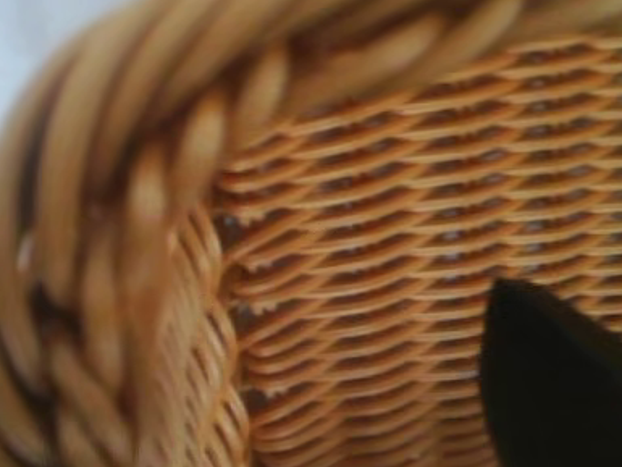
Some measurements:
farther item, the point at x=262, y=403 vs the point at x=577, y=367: point at x=262, y=403
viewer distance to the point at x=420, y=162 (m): 0.167
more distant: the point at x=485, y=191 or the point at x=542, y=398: point at x=485, y=191
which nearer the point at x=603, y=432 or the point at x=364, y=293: point at x=603, y=432
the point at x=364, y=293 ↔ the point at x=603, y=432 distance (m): 0.091
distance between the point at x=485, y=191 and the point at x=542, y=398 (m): 0.079
